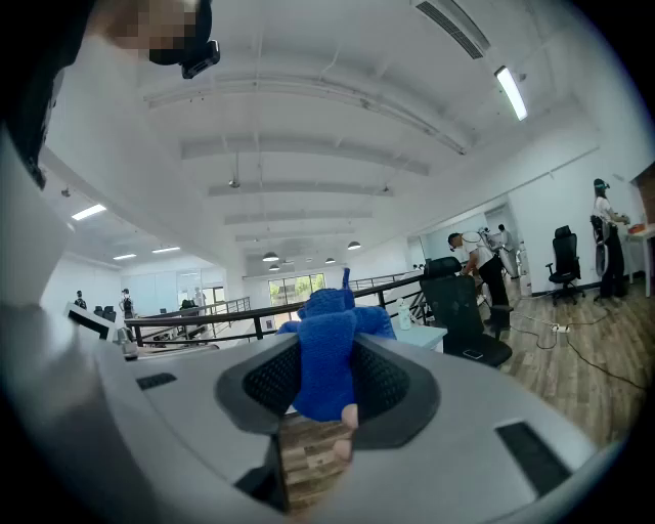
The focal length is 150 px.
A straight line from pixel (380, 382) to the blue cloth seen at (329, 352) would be 3 cm long.
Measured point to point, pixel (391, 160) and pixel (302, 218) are 345 cm apart.
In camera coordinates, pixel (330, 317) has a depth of 9 cm.
